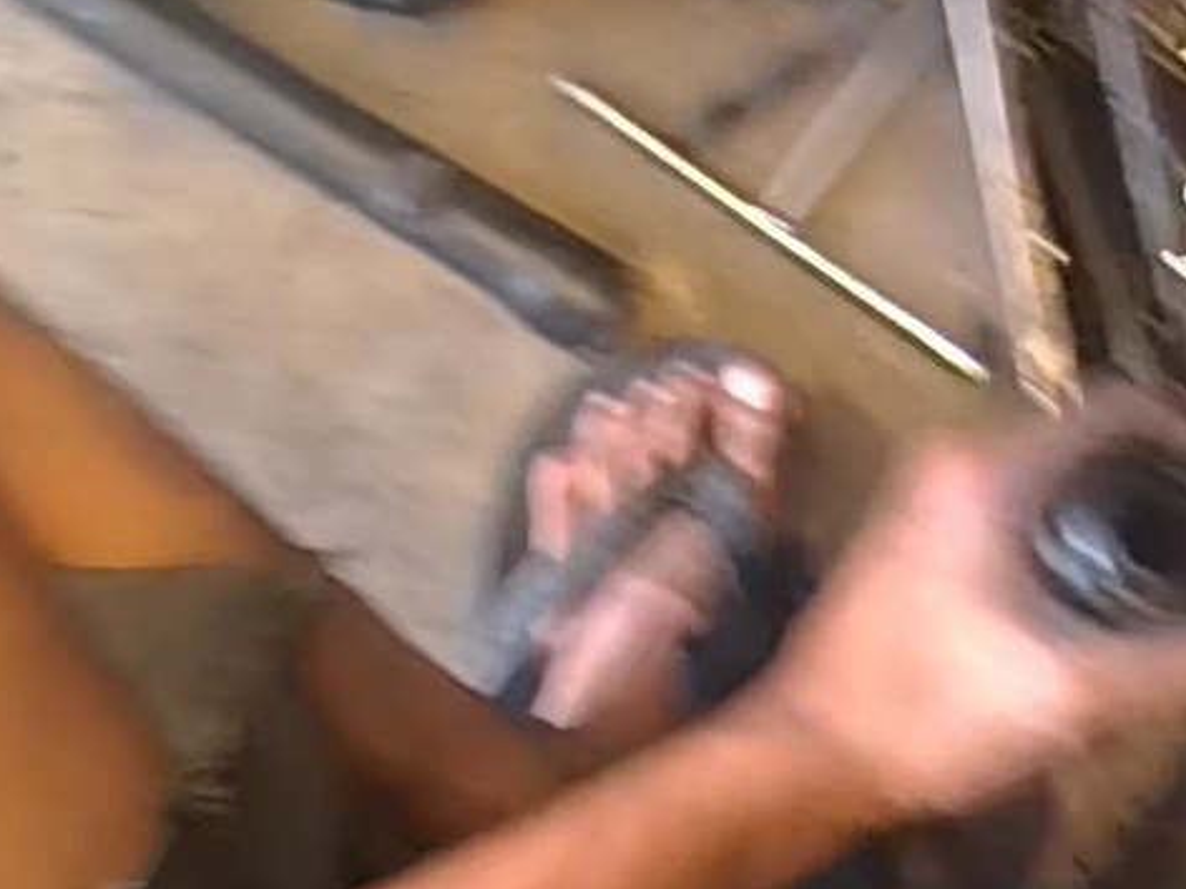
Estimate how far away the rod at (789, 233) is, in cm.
63.5
